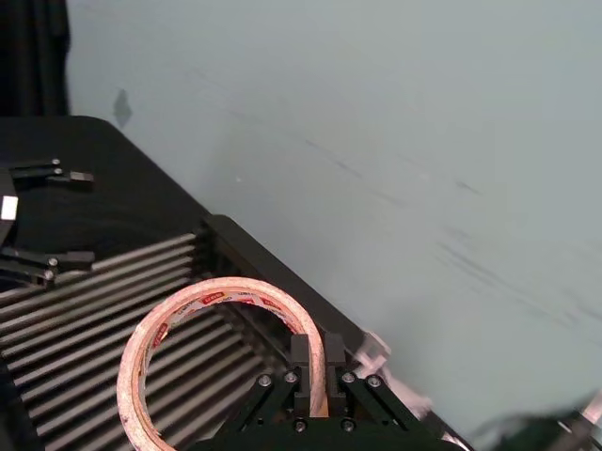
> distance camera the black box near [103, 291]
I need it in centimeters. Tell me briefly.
Depth: 34.7 centimetres.
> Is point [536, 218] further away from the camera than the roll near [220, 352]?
No
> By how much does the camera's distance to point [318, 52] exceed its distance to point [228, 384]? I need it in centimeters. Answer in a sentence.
I'd say 6.4 centimetres.
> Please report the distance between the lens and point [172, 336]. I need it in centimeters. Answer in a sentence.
The camera is 36.5 centimetres from point [172, 336].
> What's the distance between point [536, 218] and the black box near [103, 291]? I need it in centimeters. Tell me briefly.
~38.6 centimetres
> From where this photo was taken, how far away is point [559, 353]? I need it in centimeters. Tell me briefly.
About 30.6 centimetres from the camera.
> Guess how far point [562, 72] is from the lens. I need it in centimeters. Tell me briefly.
Roughly 26.7 centimetres from the viewpoint.
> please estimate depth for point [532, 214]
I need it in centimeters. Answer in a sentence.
That's 29.8 centimetres.
